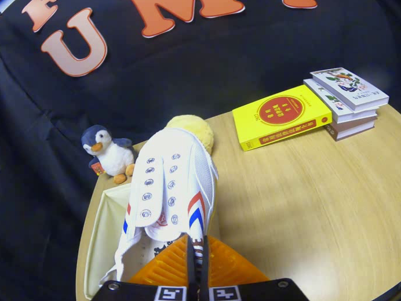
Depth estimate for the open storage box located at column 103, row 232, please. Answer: 28.2 centimeters.
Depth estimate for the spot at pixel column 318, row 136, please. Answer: 44.5 centimeters.
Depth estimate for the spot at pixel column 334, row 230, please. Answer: 25.0 centimeters.
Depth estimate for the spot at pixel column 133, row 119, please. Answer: 78.9 centimeters.
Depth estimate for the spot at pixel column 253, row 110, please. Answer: 54.7 centimeters.
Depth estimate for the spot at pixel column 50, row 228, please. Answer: 67.9 centimeters.
